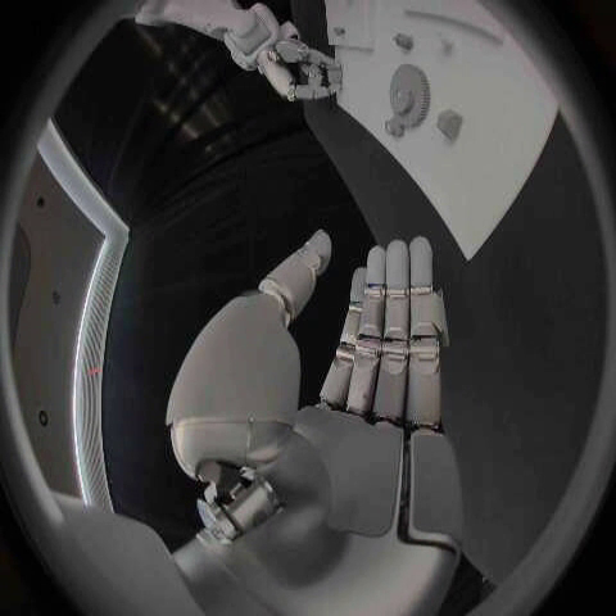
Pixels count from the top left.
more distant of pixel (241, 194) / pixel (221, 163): pixel (221, 163)
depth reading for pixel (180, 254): 855 mm
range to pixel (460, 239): 145 mm
